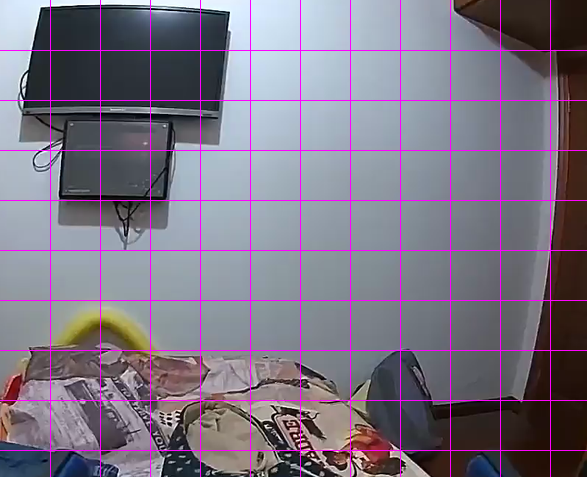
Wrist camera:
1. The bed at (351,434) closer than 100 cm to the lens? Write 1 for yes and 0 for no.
1
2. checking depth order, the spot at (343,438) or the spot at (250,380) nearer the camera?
The spot at (343,438) is closest.
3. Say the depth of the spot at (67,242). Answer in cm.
It's roughly 151.3 cm from the lens.
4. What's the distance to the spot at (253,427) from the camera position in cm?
Close to 73.5 cm.
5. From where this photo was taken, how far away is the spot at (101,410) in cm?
It's about 73.0 cm away.
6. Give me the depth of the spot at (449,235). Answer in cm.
Somewhere near 199.7 cm.
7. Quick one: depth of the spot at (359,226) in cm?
I'd say 185.2 cm.
